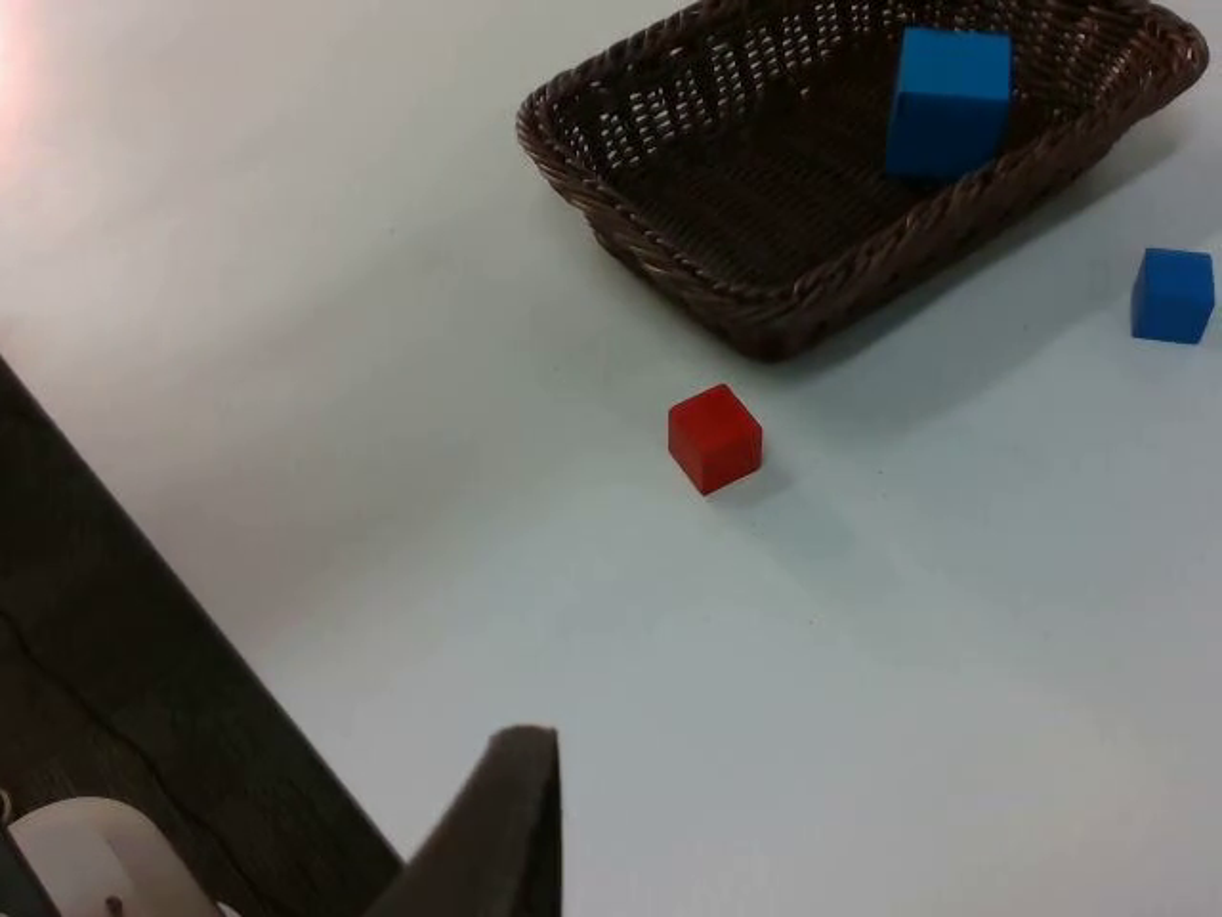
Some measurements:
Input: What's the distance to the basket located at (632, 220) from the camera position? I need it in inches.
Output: 20.0 inches
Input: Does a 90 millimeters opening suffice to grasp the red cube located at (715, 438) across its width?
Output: yes
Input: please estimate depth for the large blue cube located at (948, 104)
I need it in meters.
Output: 0.539 meters
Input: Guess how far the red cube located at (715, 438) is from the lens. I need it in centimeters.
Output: 46.9 centimeters
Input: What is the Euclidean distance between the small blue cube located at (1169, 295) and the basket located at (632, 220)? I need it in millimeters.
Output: 233 millimeters
